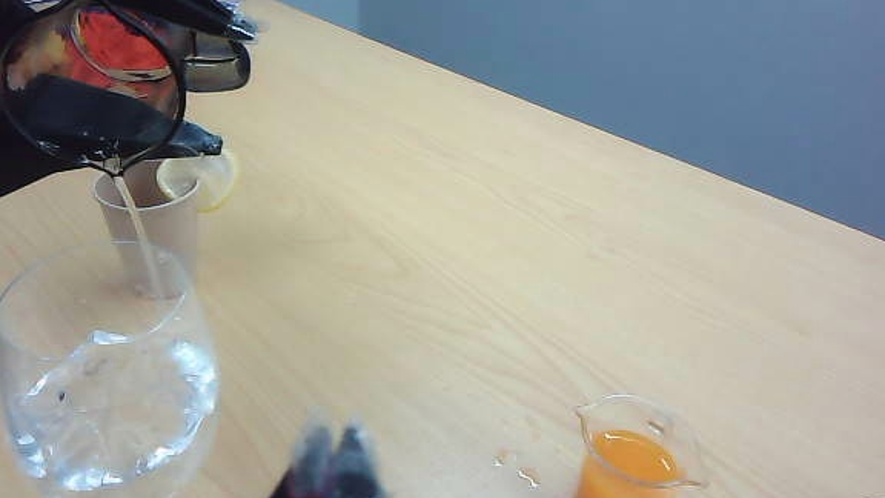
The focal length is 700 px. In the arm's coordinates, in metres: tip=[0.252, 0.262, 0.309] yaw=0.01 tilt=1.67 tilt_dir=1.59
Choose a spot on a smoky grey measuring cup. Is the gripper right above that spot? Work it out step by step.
Smoky grey measuring cup: pixel (94, 86)
Going straight down, the gripper lands: below the image
Offset right in the image ≈ -0.103 m
Offset up in the image ≈ 0.165 m
Image right, in the arm's axes = (cos(yaw), sin(yaw)) = (cos(0.01), sin(0.01)) = (1.000, 0.010)
Image up, in the arm's axes = (-sin(yaw), cos(yaw)) = (-0.010, 1.000)
Move = offset right × image right + offset up × image up = -0.103 × (1.000, 0.010) + 0.165 × (-0.010, 1.000) = (-0.105, 0.164) m
Goal = tip + move = (0.252, 0.262) + (-0.105, 0.164) = (0.147, 0.426) m
Distance to move = √((-0.105)² + 0.164²) = 0.195 m
Lined up (within 0.02 m)? 0.195 ≥ 0.02, so no
